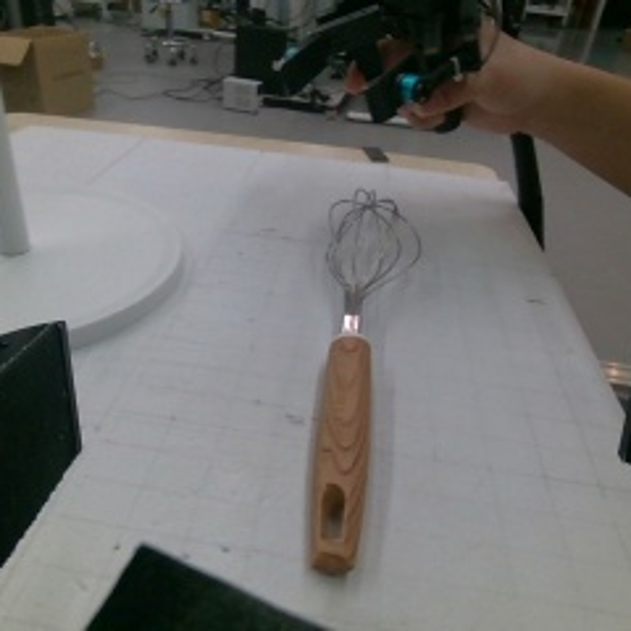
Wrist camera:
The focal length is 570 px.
If the image is read out row by row starting from the top, is the whisk reached before the wooden handle?
a: no b: yes
Answer: b
Suppose someone stood far beyond both objects, looking straight back toward the camera. Which would be nearer to them, the whisk or the wooden handle?
a: the wooden handle b: the whisk
Answer: b
Using a depth slice that isolates whichever of the whisk and the wooden handle is nearer, would the slice exclude the wooden handle?
a: yes b: no
Answer: b
